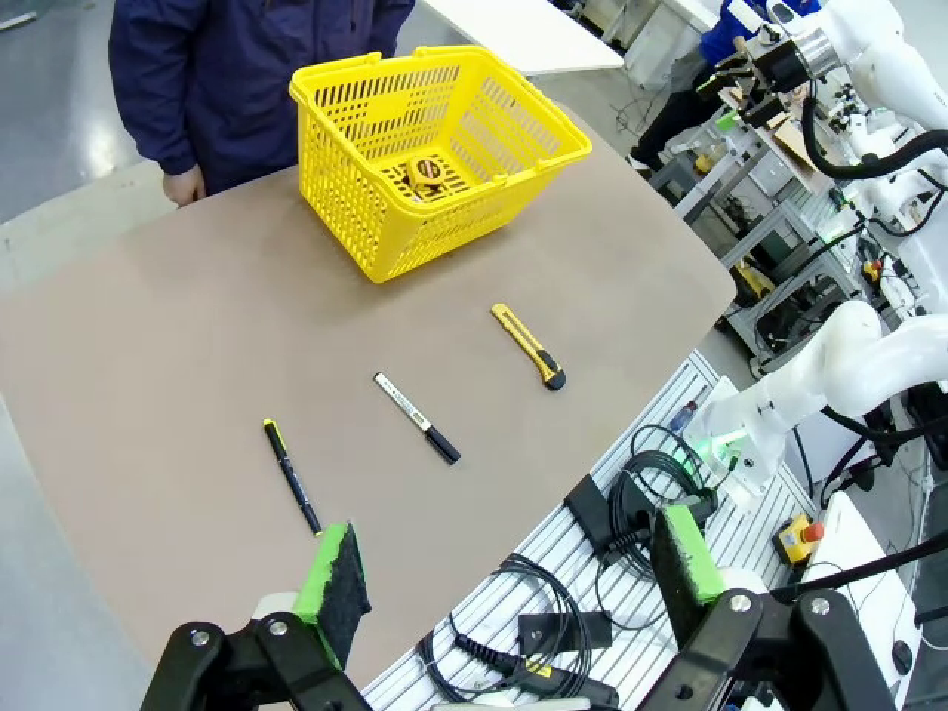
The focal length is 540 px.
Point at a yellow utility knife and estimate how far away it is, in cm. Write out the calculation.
Position in the image: (554, 378)
Edges: (500, 304), (560, 386)
Size in pixels = √((560 − 500)² + (386 − 304)²) = 102 px
Physical size ≈ 14.1 cm
Distance from the camera = focal length × physical size / size in pixels = 540 × 14.1 / 102 = 74.6 cm
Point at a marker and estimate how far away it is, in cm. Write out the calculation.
Position in the image: (433, 436)
Edges: (376, 374), (455, 460)
Size in pixels = √((455 − 376)² + (460 − 374)²) = 117 px
Physical size ≈ 13.6 cm
Distance from the camera = focal length × physical size / size in pixels = 540 × 13.6 / 117 = 62.8 cm
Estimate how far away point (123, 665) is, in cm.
87.0
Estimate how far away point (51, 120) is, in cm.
156.9
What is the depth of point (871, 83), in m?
0.48
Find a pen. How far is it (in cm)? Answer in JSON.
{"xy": [271, 428], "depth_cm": 53.7}
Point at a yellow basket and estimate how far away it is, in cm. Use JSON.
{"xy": [452, 107], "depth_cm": 79.6}
